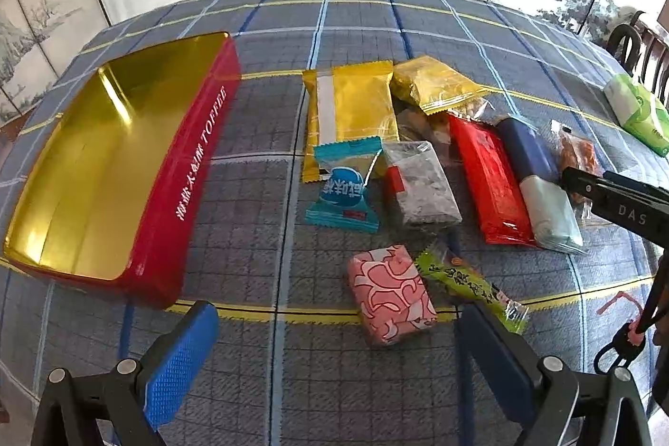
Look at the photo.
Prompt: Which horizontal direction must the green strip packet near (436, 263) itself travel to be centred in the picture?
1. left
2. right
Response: 1

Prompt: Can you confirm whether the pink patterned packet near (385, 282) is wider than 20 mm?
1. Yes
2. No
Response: 1

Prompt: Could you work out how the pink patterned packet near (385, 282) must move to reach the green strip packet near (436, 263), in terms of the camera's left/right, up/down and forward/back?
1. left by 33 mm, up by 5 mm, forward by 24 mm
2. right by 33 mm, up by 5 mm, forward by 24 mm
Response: 2

